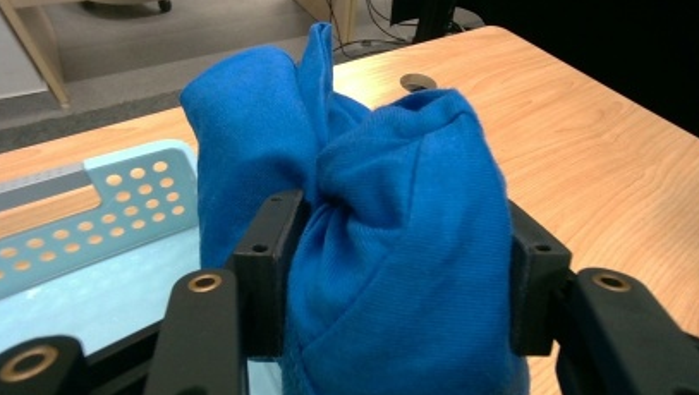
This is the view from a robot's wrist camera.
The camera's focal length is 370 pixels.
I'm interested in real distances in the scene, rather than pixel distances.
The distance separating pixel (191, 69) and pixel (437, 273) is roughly 5.3 feet.
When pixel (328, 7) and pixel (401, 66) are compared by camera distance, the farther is pixel (328, 7).
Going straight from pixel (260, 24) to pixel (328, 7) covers 1.1 feet.
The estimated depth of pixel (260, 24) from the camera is 5.7 feet.
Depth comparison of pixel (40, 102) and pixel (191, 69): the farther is pixel (191, 69).
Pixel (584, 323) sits 0.2 feet from the camera.
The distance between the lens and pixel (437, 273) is 0.2 feet.
